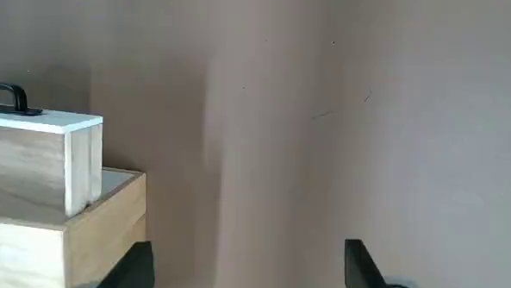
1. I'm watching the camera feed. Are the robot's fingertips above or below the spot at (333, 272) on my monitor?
The robot's fingertips appear above the spot at (333, 272) in the picture.
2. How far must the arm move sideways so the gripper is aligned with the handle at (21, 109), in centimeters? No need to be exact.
Close to 30 cm to the left.
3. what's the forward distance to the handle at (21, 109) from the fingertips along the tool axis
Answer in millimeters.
Around 264 mm forward.
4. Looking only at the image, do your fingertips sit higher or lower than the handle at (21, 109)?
The fingertips are lower in the image.
